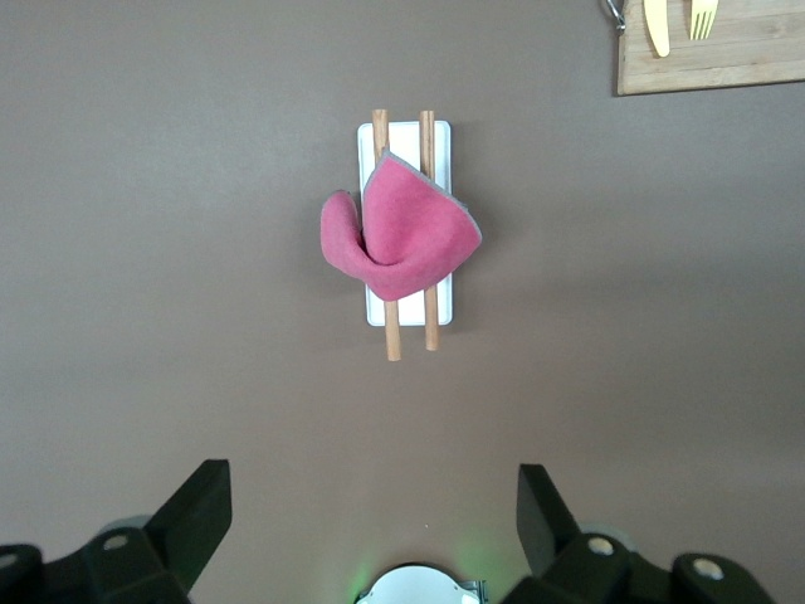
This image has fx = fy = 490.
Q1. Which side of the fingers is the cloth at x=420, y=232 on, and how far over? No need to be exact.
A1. 2 cm to the right

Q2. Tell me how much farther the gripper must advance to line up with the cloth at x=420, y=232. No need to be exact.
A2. 31 cm

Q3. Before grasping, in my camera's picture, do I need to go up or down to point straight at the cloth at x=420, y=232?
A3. up

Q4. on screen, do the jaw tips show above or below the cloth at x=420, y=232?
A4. below

